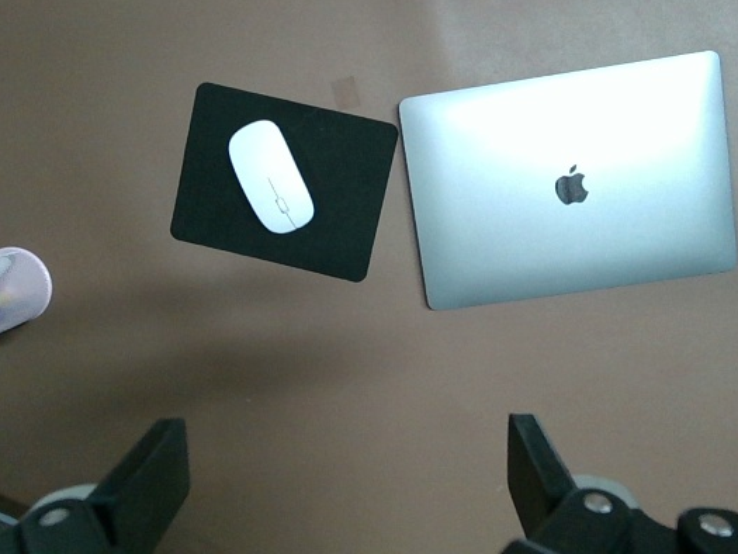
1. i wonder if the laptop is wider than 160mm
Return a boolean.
True
